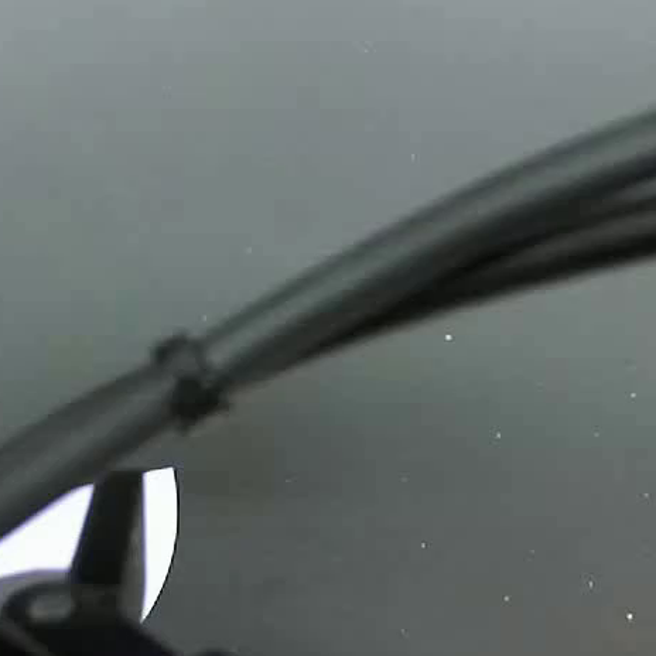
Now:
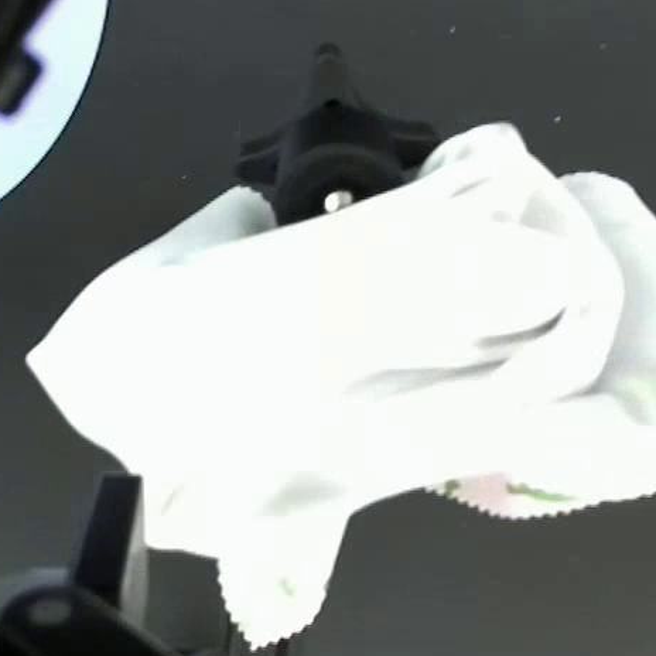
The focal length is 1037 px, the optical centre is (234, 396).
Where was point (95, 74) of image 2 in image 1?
[166, 583]
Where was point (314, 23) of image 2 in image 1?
[324, 544]
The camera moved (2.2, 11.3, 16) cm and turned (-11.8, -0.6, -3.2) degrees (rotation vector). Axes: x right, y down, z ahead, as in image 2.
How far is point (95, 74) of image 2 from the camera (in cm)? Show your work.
Same point in image 1: (166, 583)
Lens distortion: small
With the camera's turn undone = (166, 583) rotated by (11.8, 0.6, 3.2) degrees = (174, 364)
Parallax in y = 364 − 74 = 290 px
Pixels from centre = 364 − 396 = -32 px
Depth = (focal length × move down − pixels from centre × move ahead) ÷ parallax = (1037 × 11.3 − (-32) × 16) ÷ 290 = (11718.1 − (-512)) ÷ 290 = 12230.1 ÷ 290 = 42.2 cm
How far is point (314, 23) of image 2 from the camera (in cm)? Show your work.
Same point in image 1: (324, 544)
Lens distortion: small
With the camera's turn undone = (324, 544) rotated by (11.8, 0.6, 3.2) degrees = (332, 335)
Parallax in y = 335 − 23 = 312 px
Pixels from centre = 335 − 396 = -61 px
Depth = (focal length × move down − pixels from centre × move ahead) ÷ parallax = (1037 × 11.3 − (-61) × 16) ÷ 312 = (11718.1 − (-976)) ÷ 312 = 12694.1 ÷ 312 = 40.7 cm
